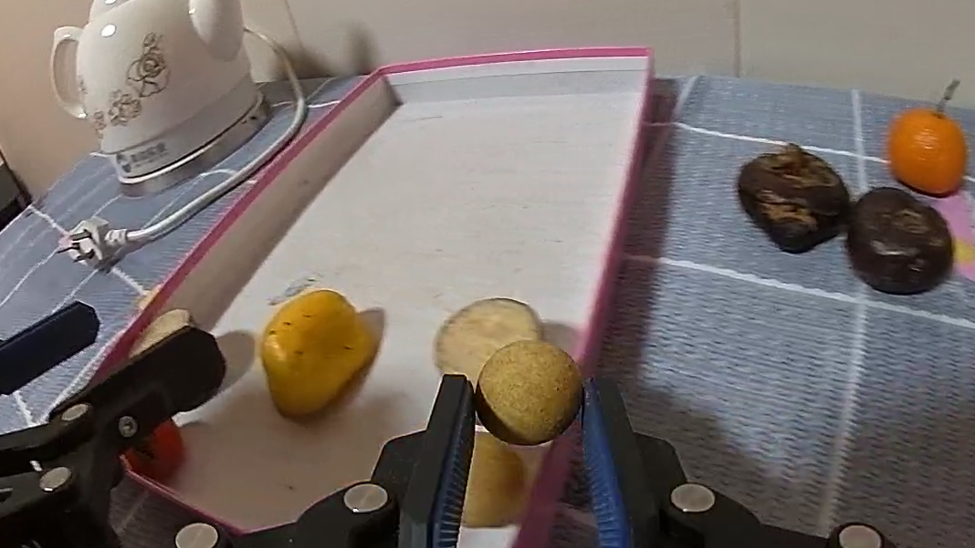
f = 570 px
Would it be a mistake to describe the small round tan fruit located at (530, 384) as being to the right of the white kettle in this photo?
No.

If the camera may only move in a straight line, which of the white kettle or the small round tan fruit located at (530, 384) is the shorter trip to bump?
The small round tan fruit.

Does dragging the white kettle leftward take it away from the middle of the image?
Yes.

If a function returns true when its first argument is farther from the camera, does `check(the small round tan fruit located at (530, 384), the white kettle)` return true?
No.

